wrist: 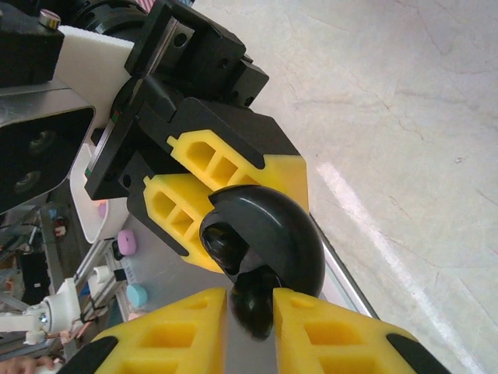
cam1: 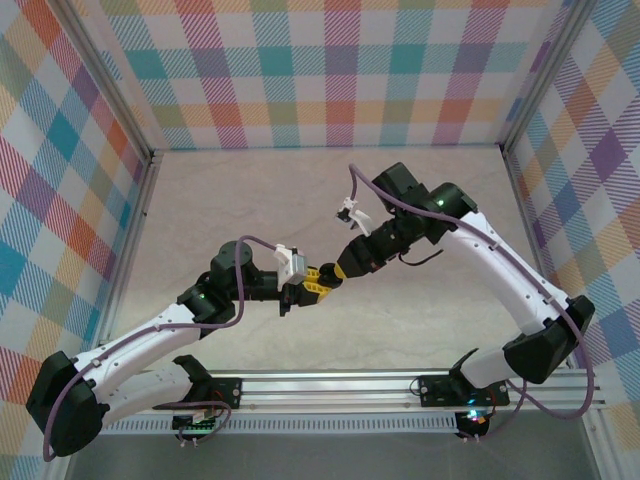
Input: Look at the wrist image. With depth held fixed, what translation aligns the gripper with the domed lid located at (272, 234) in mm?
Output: 6 mm right; 23 mm up
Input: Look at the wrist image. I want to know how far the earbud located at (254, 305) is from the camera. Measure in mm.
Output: 93 mm
